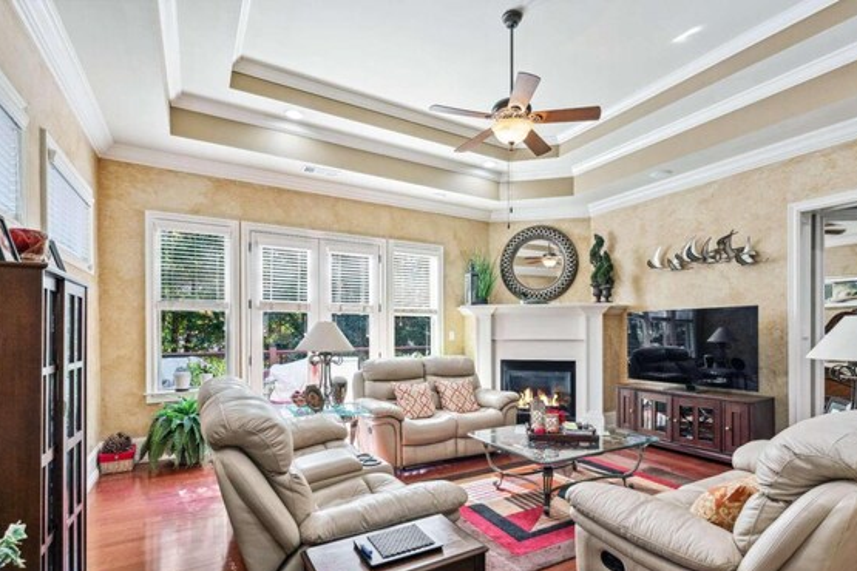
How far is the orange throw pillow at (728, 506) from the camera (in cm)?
175.8
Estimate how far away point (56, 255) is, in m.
2.25
